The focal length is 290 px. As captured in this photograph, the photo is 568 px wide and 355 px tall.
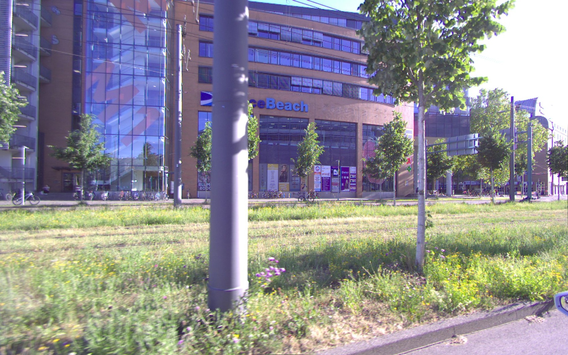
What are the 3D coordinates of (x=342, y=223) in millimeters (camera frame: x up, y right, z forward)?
(-1736, 2285, 11920)

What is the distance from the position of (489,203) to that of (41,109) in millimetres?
45817

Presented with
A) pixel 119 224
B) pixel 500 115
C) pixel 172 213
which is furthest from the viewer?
pixel 500 115

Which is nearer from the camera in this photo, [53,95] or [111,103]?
[111,103]

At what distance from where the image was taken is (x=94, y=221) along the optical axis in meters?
10.9

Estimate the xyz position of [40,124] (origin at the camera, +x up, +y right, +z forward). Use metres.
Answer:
(6.03, -27.84, 33.05)

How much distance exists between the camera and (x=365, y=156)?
42.9 m

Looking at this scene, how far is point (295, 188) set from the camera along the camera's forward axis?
129ft

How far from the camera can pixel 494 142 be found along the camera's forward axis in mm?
24757

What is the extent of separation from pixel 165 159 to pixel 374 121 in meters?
29.5

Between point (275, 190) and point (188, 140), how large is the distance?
12204 mm

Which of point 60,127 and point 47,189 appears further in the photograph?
point 60,127

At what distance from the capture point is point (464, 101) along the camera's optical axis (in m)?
4.08

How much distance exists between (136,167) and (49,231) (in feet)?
79.6

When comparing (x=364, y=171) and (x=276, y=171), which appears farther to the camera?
(x=276, y=171)

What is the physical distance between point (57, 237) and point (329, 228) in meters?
8.38

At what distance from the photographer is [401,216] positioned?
49.1ft

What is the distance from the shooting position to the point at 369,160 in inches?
1367

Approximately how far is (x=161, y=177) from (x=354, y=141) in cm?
2625

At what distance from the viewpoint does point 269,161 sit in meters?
38.1

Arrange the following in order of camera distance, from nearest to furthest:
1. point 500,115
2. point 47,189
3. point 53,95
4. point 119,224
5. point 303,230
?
point 303,230
point 119,224
point 47,189
point 53,95
point 500,115

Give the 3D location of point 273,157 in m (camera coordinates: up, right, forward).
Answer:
(2.83, -1.72, 38.39)

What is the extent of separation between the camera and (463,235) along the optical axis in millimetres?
7621
